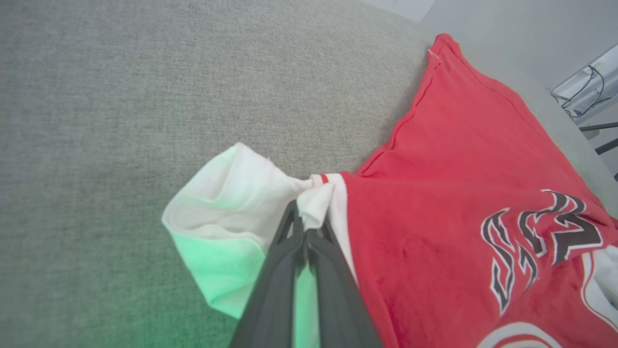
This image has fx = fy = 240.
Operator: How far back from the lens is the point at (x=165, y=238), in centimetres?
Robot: 10.2
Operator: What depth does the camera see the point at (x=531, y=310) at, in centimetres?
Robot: 14.8
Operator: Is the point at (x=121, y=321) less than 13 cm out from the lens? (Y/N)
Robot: Y
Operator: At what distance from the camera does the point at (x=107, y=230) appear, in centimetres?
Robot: 9.6
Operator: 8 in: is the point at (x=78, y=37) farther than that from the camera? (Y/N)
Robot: N
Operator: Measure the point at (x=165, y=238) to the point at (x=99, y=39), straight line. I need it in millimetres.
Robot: 128
